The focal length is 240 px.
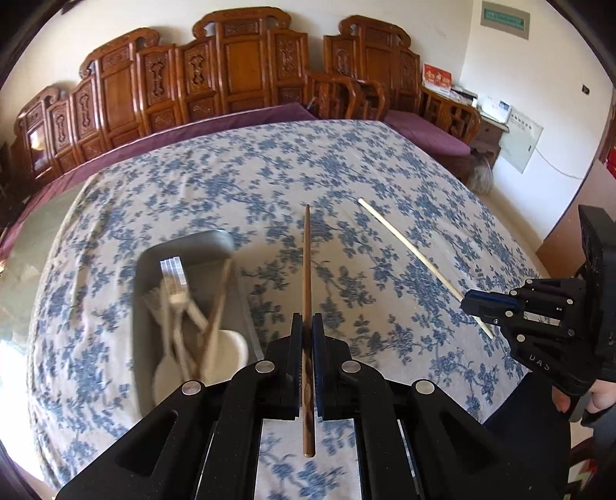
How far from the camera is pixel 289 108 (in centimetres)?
103.8

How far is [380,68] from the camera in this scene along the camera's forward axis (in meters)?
1.06

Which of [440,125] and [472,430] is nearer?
[472,430]

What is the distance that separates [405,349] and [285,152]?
0.46m

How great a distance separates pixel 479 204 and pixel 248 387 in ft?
1.92

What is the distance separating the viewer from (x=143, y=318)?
205mm

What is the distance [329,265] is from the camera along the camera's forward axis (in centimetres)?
30.3

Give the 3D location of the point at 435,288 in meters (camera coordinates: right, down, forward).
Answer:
(0.174, 0.037, 0.288)

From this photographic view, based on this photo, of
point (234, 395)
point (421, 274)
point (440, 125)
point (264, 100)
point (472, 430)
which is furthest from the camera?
point (440, 125)

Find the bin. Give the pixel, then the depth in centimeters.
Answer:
(144,277), 23.0 centimeters

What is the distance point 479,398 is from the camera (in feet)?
0.63

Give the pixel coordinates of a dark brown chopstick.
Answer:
[306, 269]

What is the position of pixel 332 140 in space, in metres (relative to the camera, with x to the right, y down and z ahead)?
(0.063, -0.309, 0.549)

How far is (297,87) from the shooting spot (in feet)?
3.44

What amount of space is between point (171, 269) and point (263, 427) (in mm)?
190

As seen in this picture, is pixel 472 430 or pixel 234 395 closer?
pixel 472 430

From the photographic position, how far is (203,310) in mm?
251

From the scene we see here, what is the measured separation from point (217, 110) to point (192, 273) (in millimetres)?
1132

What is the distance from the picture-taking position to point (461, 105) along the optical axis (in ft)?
3.04
